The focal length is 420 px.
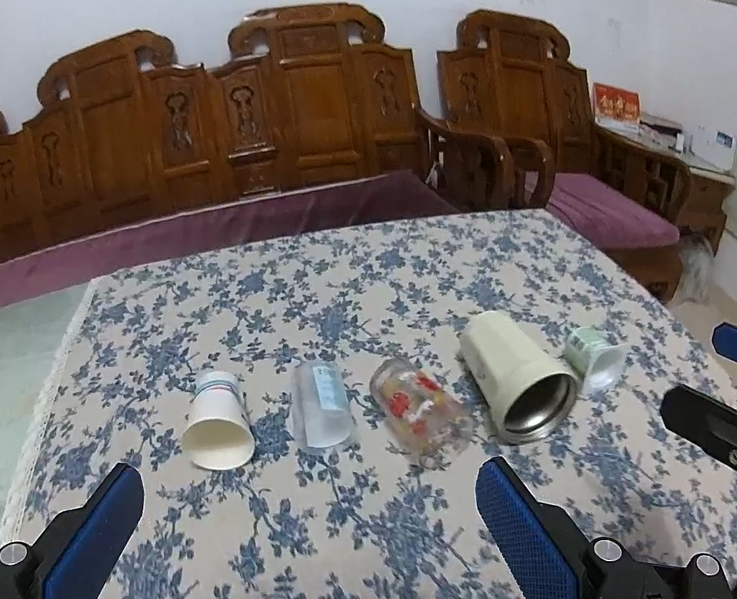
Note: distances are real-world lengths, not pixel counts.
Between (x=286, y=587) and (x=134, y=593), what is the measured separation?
137 mm

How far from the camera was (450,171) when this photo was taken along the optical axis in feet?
3.928

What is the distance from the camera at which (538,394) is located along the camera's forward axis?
1.354 feet

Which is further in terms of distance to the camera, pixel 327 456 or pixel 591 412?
pixel 591 412

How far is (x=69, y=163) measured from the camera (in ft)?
3.694

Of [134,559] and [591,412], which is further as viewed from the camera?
[591,412]

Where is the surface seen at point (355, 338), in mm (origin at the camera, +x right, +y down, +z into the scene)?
(-17, 50, 532)

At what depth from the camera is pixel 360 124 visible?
1350 millimetres

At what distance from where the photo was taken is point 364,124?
1353mm

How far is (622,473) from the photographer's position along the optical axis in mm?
349

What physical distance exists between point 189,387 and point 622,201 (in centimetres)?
145.8

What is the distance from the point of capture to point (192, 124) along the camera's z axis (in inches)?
47.76

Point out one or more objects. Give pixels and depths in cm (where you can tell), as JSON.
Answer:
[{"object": "cream steel-lined tumbler", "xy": [518, 378], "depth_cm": 36.0}, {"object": "white paper cup", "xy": [218, 422], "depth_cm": 34.2}, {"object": "floral tablecloth", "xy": [312, 564], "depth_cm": 28.9}, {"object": "clear plastic cup", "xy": [322, 405]}, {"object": "small green-and-white cup", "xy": [593, 355], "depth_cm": 42.3}]

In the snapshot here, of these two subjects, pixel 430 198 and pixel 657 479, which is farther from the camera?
pixel 430 198

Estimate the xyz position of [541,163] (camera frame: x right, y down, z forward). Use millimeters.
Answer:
(440, -345, 944)

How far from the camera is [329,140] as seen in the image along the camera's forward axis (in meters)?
1.344

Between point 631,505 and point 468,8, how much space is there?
162.1cm

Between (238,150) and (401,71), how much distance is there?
2.082 ft
